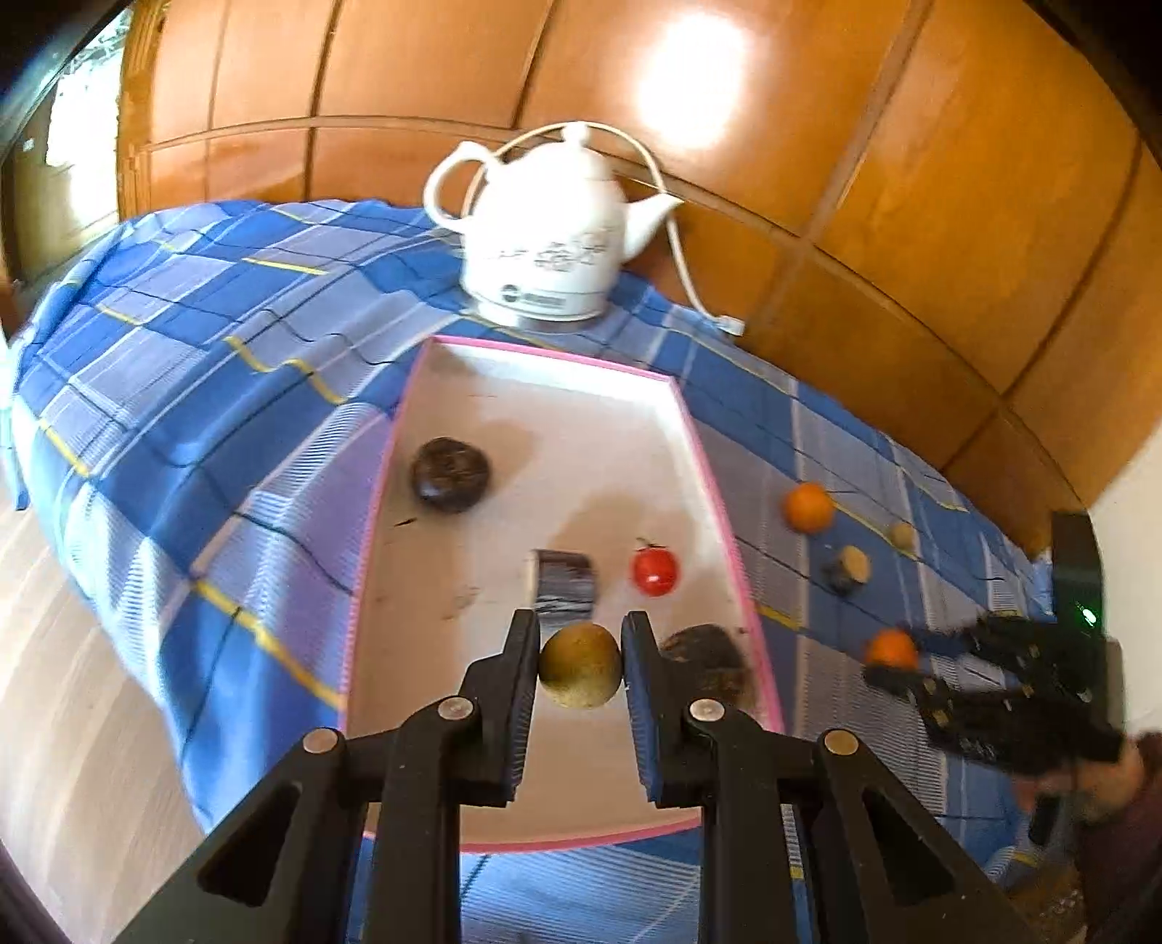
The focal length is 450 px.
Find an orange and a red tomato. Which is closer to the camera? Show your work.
Orange: at (808, 509), depth ~ 31.0 cm
Red tomato: at (655, 565), depth ~ 22.7 cm
Compare the depths: 22.7 < 31.0
Closer to the camera: red tomato
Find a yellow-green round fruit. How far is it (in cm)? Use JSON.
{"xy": [579, 670], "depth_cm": 10.2}
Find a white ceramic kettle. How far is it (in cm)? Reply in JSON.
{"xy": [550, 231], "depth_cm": 31.9}
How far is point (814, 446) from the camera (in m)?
0.42
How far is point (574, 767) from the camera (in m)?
0.17
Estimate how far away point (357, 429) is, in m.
0.24
